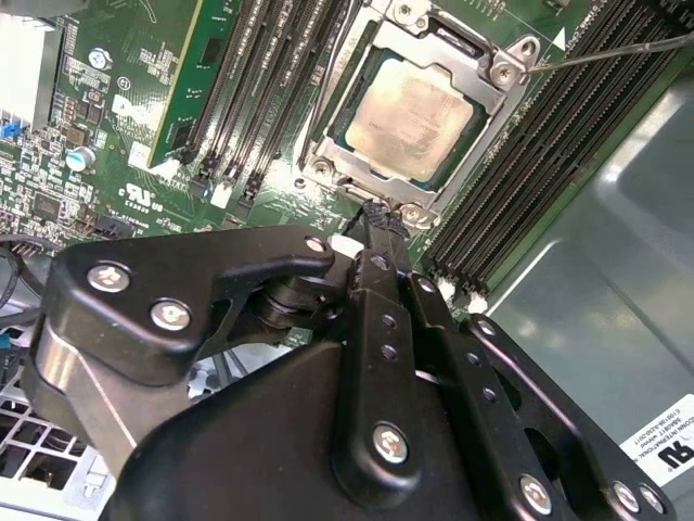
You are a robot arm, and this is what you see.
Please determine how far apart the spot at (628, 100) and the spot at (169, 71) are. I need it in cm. 19.1 centimeters.
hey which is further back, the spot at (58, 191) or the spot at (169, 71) The spot at (58, 191).
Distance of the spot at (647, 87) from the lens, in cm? 17.8 centimeters.
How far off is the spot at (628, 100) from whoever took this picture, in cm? 18.0 centimeters.
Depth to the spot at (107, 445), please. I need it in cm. 6.4 centimeters.
